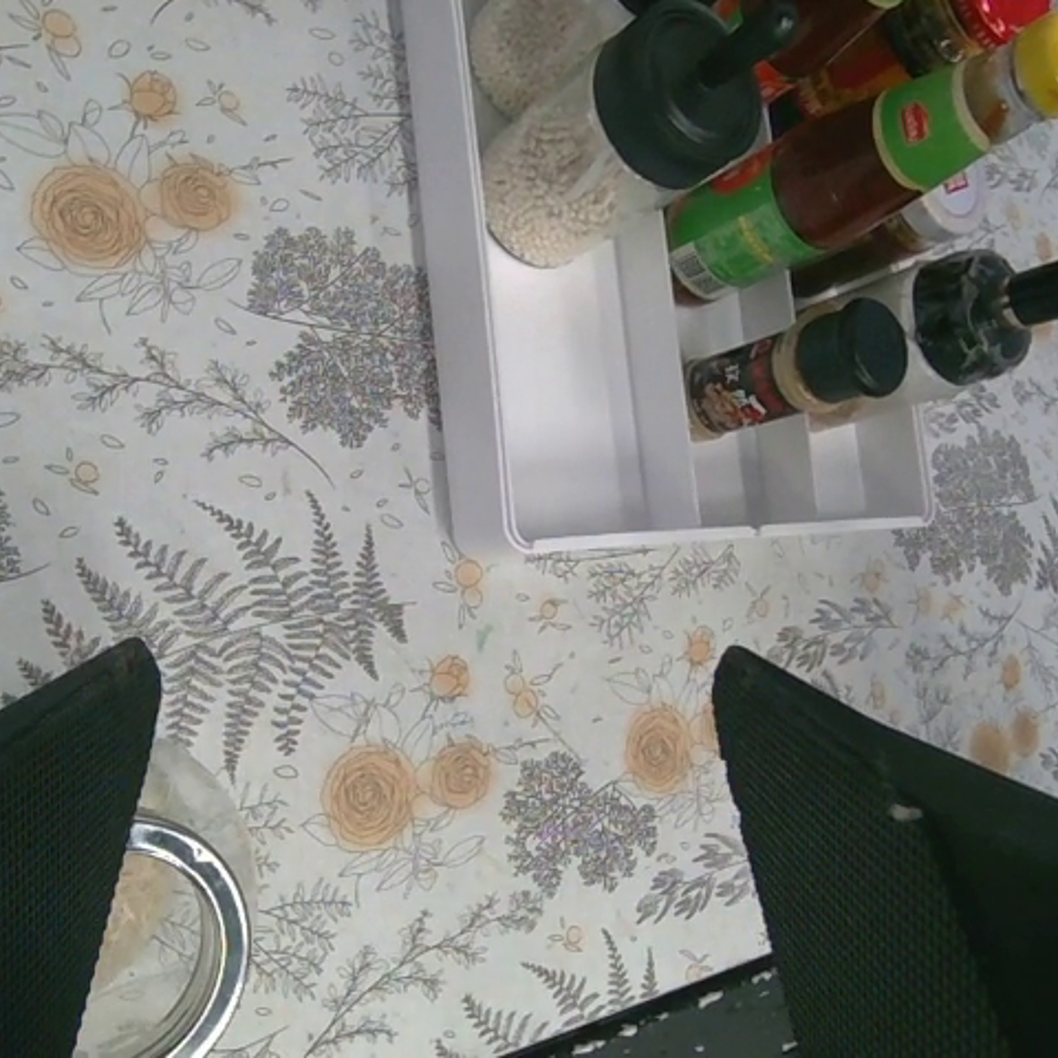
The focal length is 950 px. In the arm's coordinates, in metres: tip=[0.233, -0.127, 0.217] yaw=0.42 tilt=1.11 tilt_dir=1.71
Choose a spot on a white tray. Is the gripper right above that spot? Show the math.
White tray: at (580, 472)
Going straight down, the gripper lands at: (146, 674)
Error right in the image ~ 0.185 m
Error up in the image ~ 0.093 m
Image right, in the arm's axes = (cos(yaw), sin(yaw)) = (cos(0.42), sin(0.42)) = (0.913, 0.408)
Image up, in the arm's axes = (-sin(yaw), cos(yaw)) = (-0.408, 0.913)
Move = error right * image right + error up * image up = 0.185 * (0.913, 0.408) + 0.093 * (-0.408, 0.913) = (0.131, 0.160) m
Target = tip + move = (0.233, -0.127) + (0.131, 0.160) = (0.364, 0.033) m
Length of the move = sqrt(0.131**2 + 0.160**2) = 0.207 m
Lined up (within 0.02 m)? 0.207 >= 0.02, so no
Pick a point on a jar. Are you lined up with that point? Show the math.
Jar: at (631, 131)
Going straight down, the gripper lands at: (146, 674)
Error right in the image ~ 0.137 m
Error up in the image ~ 0.194 m
Image right, in the arm's axes = (cos(yaw), sin(yaw)) = (cos(0.42), sin(0.42)) = (0.913, 0.408)
Image up, in the arm's axes = (-sin(yaw), cos(yaw)) = (-0.408, 0.913)
Move = error right * image right + error up * image up = 0.137 * (0.913, 0.408) + 0.194 * (-0.408, 0.913) = (0.046, 0.233) m
Target = tip + move = (0.233, -0.127) + (0.046, 0.233) = (0.279, 0.106) m
Length of the move = sqrt(0.046**2 + 0.233**2) = 0.237 m
Lined up (within 0.02 m)? 0.237 >= 0.02, so no
